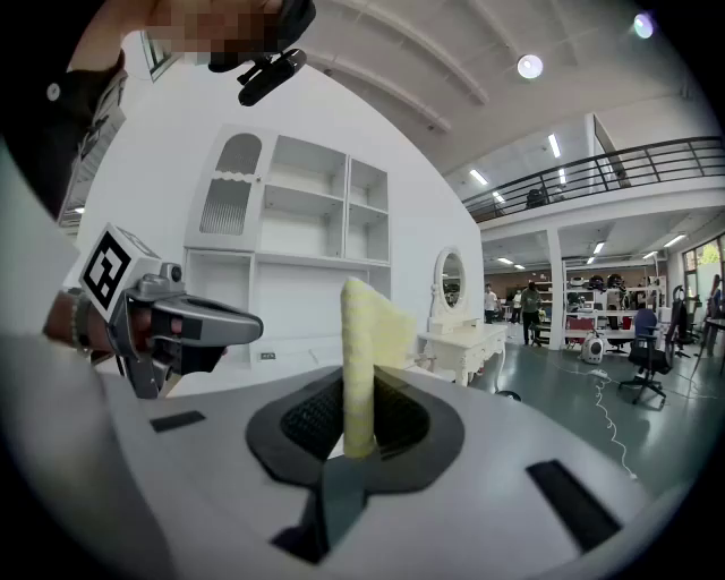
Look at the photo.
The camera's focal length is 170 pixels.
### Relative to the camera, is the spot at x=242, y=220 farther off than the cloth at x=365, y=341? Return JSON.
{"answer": true}

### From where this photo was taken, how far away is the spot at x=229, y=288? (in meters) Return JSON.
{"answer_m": 0.705}

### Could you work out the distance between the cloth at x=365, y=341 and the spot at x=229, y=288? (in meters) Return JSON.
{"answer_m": 0.893}

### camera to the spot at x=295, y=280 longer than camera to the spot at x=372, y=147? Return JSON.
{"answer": false}

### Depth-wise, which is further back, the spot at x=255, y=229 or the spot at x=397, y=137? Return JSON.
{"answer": "spot at x=397, y=137"}

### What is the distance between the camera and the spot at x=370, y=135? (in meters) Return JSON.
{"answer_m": 1.241}

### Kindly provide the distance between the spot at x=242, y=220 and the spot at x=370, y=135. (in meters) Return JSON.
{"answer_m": 1.381}

